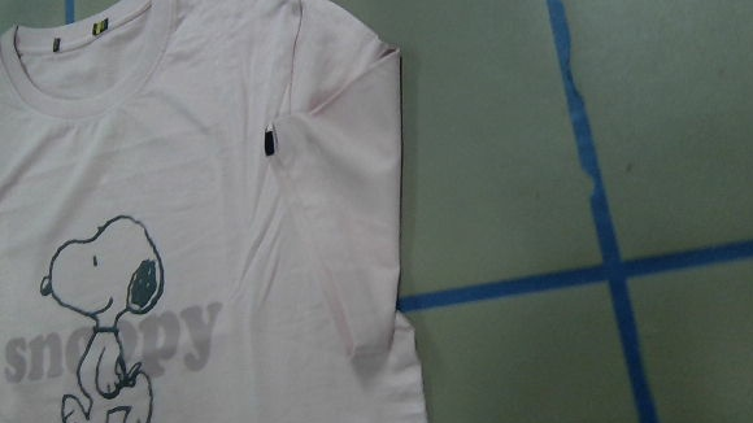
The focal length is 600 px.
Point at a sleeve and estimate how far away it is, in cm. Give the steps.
Pixel: (339, 136)
Opposite edges: (338, 7), (338, 331)
Apparent size = 331 - 7 = 324 px
Physical size ≈ 22.6 cm
Distance from the camera = focal length · physical size / apparent size = 600 · 22.6 / 324 = 41.9 cm
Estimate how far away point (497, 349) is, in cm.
35.7
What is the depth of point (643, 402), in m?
0.327
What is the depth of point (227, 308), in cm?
42.2
